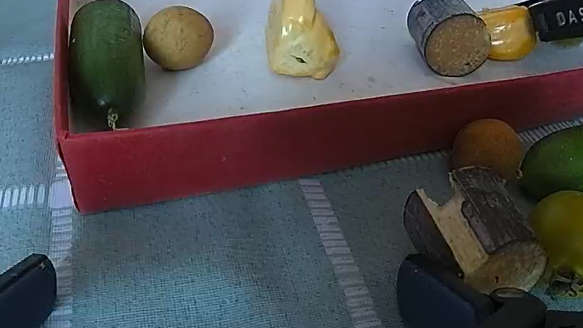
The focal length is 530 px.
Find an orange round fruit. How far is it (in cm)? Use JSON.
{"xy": [487, 146], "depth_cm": 17.8}
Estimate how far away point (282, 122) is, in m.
0.17
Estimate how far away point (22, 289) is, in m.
0.12
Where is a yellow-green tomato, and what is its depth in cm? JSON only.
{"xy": [575, 235], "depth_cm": 13.3}
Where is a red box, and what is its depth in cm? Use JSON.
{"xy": [234, 163], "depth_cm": 17.8}
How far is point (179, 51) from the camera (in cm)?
23.4
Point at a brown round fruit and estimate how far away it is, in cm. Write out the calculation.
Position in the image: (179, 37)
Opposite edges: (154, 62), (202, 14)
Apparent size = sqrt((202 - 154)^2 + (62 - 14)^2) = 68 px
Actual size: about 3.1 cm
Distance = focal length * actual size / apparent size = 530 * 3.1 / 68 = 24.2 cm
